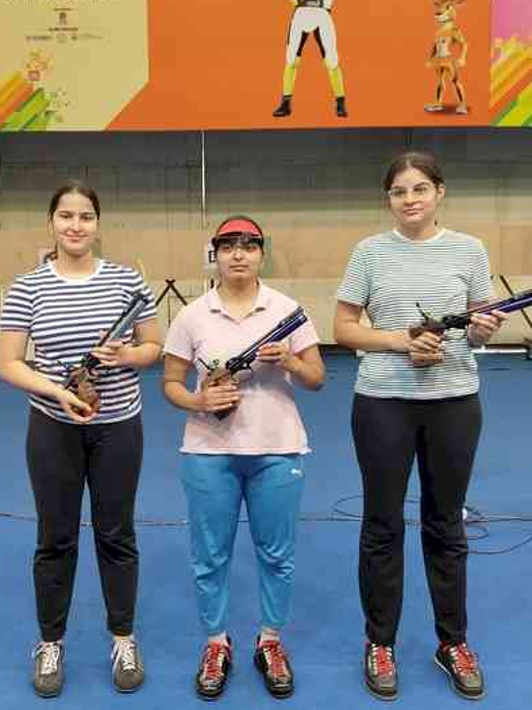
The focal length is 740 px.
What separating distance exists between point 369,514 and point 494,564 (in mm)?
1200

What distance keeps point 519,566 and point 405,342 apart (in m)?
1.57

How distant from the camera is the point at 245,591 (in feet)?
9.72

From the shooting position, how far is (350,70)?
7.25 meters

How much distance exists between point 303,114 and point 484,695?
6116mm

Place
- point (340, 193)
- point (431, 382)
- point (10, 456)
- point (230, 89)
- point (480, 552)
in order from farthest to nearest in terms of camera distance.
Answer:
point (340, 193) > point (230, 89) > point (10, 456) > point (480, 552) > point (431, 382)

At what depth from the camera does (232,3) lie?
7070mm

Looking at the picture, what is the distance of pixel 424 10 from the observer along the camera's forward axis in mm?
7132

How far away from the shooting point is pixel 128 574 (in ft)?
7.65

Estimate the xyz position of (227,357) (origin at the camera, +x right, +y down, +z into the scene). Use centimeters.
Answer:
(-11, 1, 216)

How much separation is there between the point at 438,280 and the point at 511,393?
4605 millimetres

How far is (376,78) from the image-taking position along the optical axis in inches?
287

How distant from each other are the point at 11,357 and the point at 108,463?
0.43 metres

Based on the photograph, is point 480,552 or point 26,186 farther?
point 26,186

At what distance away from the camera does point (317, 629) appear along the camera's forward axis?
267cm

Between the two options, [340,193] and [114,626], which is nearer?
[114,626]

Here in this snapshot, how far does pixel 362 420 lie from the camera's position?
87.8 inches

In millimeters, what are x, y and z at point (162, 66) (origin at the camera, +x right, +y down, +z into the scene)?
(-1014, -2832, 7161)

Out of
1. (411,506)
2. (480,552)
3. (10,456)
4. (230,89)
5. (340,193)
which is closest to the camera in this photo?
(480,552)

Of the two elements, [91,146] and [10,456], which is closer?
[10,456]

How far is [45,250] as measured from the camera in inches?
319

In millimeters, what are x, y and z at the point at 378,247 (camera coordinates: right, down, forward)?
(336, -321, 2211)

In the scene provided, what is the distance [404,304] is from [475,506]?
207 cm
